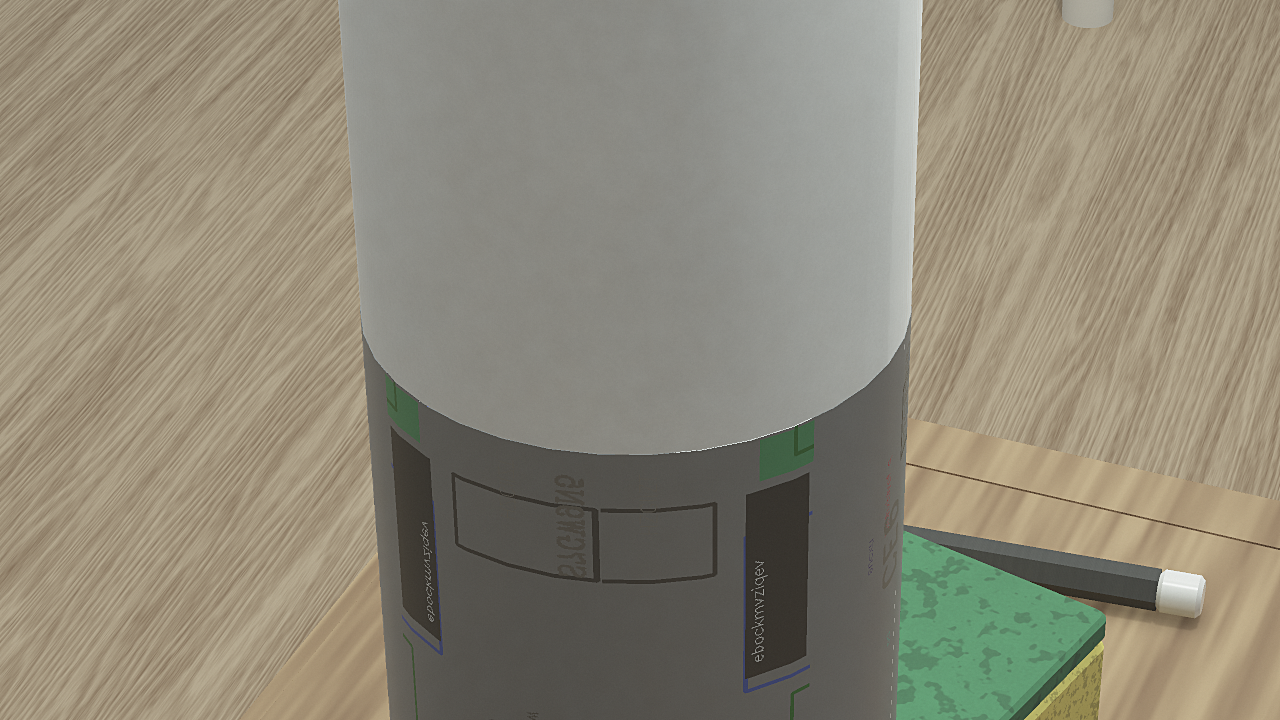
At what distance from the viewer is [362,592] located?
71.1 cm

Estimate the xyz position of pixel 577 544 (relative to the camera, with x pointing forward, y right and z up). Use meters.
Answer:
(0.495, -0.009, -0.028)

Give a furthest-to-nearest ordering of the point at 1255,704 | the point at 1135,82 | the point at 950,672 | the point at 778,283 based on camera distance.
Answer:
the point at 1135,82 → the point at 1255,704 → the point at 950,672 → the point at 778,283

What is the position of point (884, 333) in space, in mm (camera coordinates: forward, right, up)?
(499, 38, 4)

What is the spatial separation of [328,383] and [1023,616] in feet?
2.914

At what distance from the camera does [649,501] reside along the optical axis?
489mm

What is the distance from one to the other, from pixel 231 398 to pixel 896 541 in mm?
991

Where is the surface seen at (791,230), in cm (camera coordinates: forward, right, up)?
(47.1, 2.2, 1.9)

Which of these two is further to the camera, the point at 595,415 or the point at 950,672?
the point at 950,672

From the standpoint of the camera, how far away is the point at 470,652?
517mm

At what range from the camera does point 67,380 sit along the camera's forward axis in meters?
1.509

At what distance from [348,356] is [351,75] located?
104.5 cm

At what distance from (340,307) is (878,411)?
3.505 feet

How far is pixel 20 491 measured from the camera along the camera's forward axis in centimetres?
143.6

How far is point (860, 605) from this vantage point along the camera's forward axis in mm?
523

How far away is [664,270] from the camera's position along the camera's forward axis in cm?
46.7

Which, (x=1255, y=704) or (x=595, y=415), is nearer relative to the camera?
(x=595, y=415)

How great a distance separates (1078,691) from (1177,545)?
87 mm

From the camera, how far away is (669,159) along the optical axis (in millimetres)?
457

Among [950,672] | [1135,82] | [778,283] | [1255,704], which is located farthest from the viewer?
[1135,82]

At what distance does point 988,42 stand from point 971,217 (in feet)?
0.611

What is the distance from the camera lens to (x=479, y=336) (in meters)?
0.481

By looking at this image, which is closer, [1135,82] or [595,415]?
[595,415]
